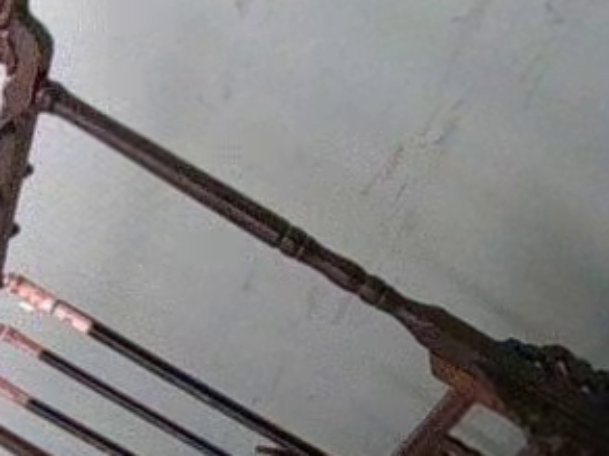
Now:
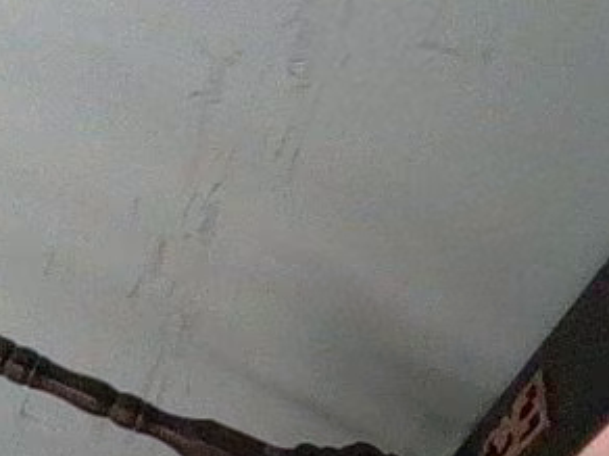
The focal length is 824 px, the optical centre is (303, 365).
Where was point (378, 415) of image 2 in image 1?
[566, 326]
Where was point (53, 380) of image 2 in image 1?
[317, 257]
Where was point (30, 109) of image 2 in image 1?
[308, 20]
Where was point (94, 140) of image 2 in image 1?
[359, 53]
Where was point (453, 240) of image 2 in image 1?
out of view
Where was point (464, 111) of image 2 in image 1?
out of view
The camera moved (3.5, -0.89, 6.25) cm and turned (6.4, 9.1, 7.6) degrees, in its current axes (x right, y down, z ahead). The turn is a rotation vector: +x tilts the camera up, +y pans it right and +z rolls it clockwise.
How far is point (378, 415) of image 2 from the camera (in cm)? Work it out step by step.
Match in image 1: (566, 326)
Lens distortion: small
Corrected for the turn = (566, 326) rotated by (-6.4, -9.1, -7.6) degrees = (427, 393)
Shift in x = 427 - 378 = 49 px
Pixels from centre = 427 - 303 = 124 px
Depth = (focal length · move right - pixels from centre · move ahead) / shift = (824 · 3.5 - 124 · 6.25) / 49 = (2884 - 775) / 49 = 2109 / 49 = 43.0 cm
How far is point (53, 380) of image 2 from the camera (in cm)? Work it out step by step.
Match in image 1: (317, 257)
Lens distortion: small
Corrected for the turn = (317, 257) rotated by (-6.4, -9.1, -7.6) degrees = (178, 357)
Shift in x = 178 - 53 = 125 px
Pixels from centre = 178 - 303 = -125 px
Depth = (focal length · move right - pixels from centre · move ahead) / shift = (824 · 3.5 - (-125) · 6.25) / 125 = (2884 - (-781.25)) / 125 = 3665.25 / 125 = 29.3 cm
